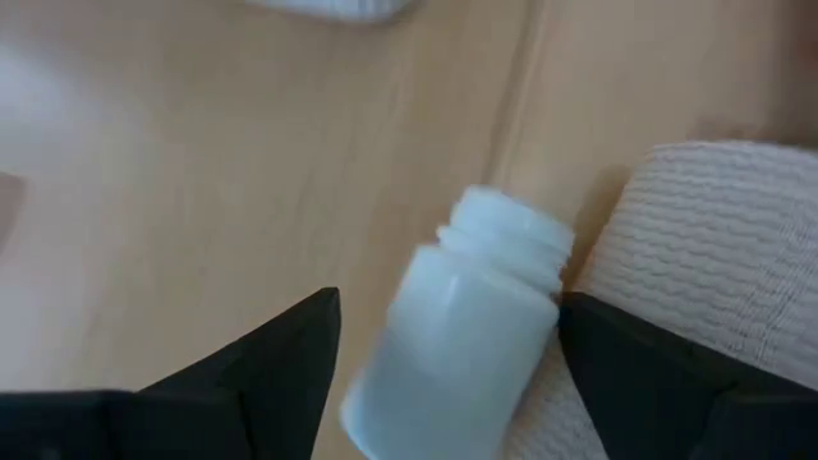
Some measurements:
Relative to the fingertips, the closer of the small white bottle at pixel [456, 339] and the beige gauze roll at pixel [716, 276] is the small white bottle.
